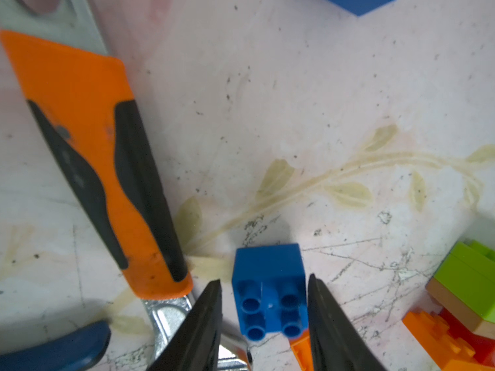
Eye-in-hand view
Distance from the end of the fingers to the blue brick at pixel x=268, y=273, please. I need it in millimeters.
About 8 mm from the blue brick at pixel x=268, y=273.
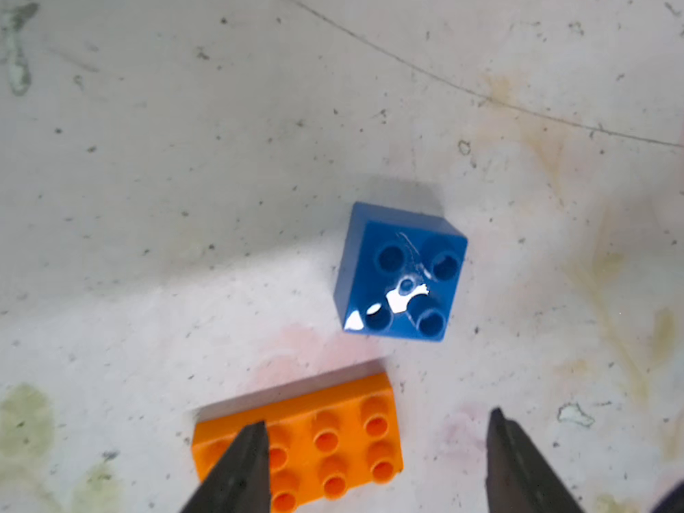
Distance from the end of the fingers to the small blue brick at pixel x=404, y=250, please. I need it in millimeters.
About 47 mm from the small blue brick at pixel x=404, y=250.
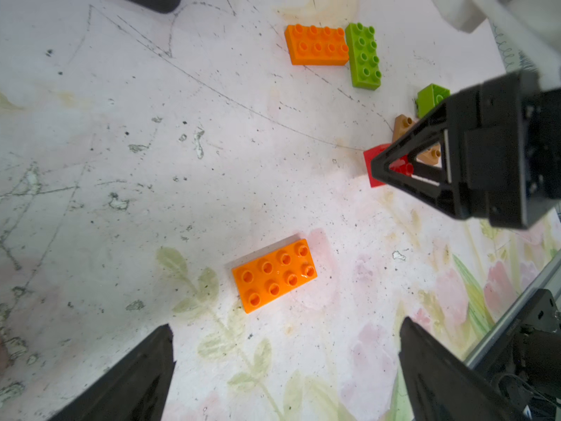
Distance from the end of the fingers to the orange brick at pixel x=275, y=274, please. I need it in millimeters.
About 86 mm from the orange brick at pixel x=275, y=274.
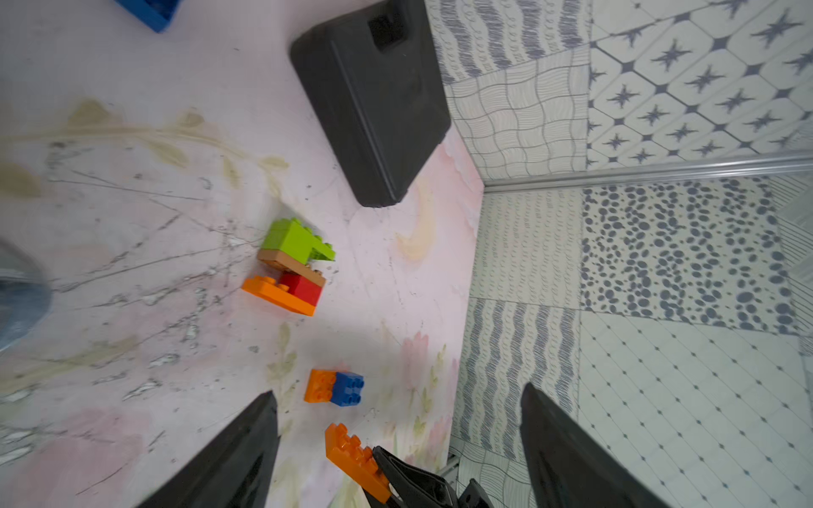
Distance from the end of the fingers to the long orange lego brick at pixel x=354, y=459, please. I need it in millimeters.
About 173 mm from the long orange lego brick at pixel x=354, y=459.
